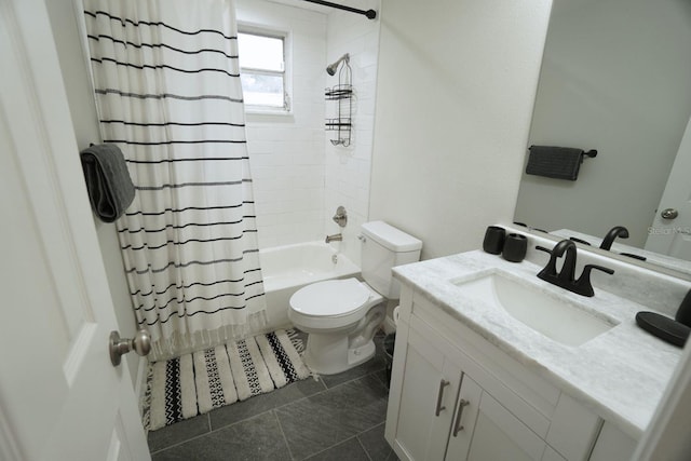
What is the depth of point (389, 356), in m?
1.87
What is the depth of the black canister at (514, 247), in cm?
130.5
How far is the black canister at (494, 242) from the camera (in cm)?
136.7
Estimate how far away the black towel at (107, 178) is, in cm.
114.6
